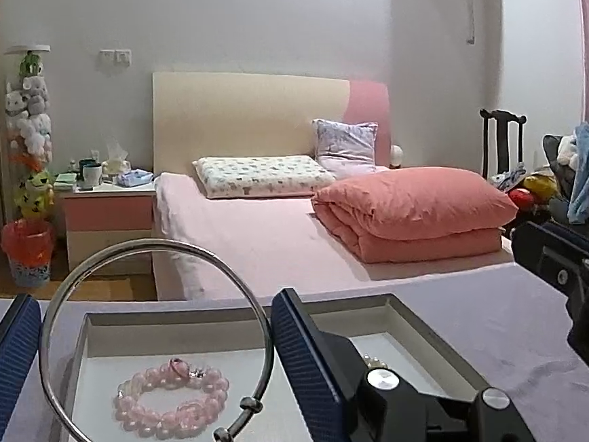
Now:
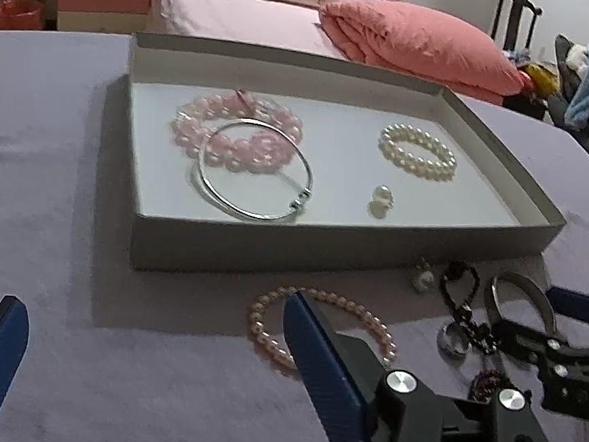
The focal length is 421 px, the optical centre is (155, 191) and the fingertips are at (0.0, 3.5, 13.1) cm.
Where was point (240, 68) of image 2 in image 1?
[181, 334]
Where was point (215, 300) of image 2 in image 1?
out of view
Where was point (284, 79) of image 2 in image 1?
[222, 335]
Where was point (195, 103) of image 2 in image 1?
[134, 379]
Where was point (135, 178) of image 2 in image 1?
out of view
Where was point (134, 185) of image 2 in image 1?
out of view
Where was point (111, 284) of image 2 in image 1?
out of view
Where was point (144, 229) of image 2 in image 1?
out of view
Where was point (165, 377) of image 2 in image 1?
out of view
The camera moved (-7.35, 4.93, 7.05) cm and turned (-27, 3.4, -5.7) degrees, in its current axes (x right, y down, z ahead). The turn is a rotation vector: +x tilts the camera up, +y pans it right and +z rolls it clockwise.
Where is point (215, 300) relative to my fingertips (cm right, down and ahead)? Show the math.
Same point in image 1: out of view, so can't triangulate
Estimated depth ≈ 18.0 cm
Right of the camera = (x − centre x) × depth / focal length = (215 − 155) × 18.0 / 421 = 2.6 cm
Down from the camera = (y − centre y) × depth / focal length = (300 − 191) × 18.0 / 421 = 4.7 cm
Offset = (right, down, depth) − fingertips = (2.6, 4.7, 18.0) − (0.0, 3.5, 13.1) = (2.6, 1.2, 4.9) cm
Is that point where the fingertips would close? no
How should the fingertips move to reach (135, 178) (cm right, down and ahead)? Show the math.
Same point in image 1: out of view, so can't triangulate
Estimated depth ≈ 19.9 cm
Right of the camera = (x − centre x) × depth / focal length = (135 − 155) × 19.9 / 421 = -0.9 cm
Down from the camera = (y − centre y) × depth / focal length = (178 − 191) × 19.9 / 421 = -0.6 cm
Offset = (right, down, depth) − fingertips = (-0.9, -0.6, 19.9) − (0.0, 3.5, 13.1) = (-0.9, -4.1, 6.8) cm
Is that point where the fingertips would close? no
